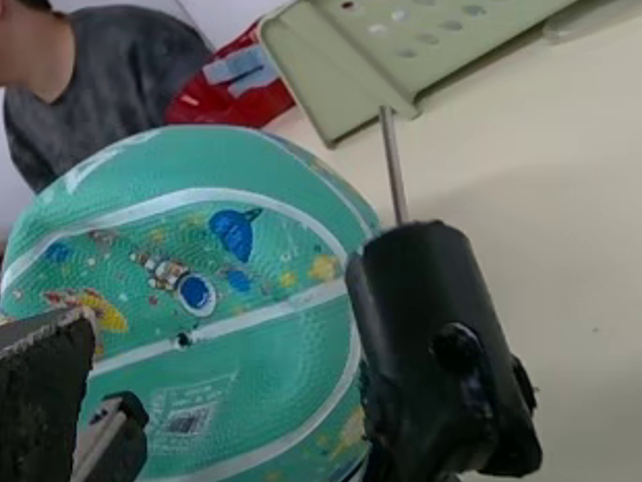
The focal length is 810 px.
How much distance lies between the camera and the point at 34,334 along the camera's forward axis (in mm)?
84

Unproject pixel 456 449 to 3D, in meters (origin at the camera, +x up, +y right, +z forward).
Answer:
(-0.024, 0.016, 0.095)

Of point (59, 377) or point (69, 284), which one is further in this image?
point (69, 284)

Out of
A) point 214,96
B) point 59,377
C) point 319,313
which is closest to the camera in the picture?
point 59,377

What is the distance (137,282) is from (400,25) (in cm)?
30.5

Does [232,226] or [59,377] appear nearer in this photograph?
[59,377]

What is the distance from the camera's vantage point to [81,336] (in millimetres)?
98

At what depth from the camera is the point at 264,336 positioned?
0.29 meters

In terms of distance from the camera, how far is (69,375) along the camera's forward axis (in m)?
0.09

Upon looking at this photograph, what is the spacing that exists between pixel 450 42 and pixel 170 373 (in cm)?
32.9

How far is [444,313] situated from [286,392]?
0.19 meters

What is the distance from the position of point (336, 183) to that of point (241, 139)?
39 millimetres

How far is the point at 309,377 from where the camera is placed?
278mm

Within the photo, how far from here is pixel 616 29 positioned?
1.591 ft

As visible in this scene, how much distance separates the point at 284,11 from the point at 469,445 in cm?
48.4

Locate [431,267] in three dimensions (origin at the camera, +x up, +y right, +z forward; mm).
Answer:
(-4, 14, 107)

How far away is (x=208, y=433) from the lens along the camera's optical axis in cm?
29.3

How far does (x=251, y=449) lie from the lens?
0.29 meters

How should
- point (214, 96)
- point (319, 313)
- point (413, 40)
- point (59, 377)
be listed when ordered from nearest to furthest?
point (59, 377) → point (319, 313) → point (413, 40) → point (214, 96)

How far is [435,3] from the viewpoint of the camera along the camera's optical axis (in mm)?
528

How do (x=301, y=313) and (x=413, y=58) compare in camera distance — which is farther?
(x=413, y=58)

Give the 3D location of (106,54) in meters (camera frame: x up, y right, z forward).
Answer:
(0.267, -0.309, 1.172)

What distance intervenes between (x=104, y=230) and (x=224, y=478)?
0.10m
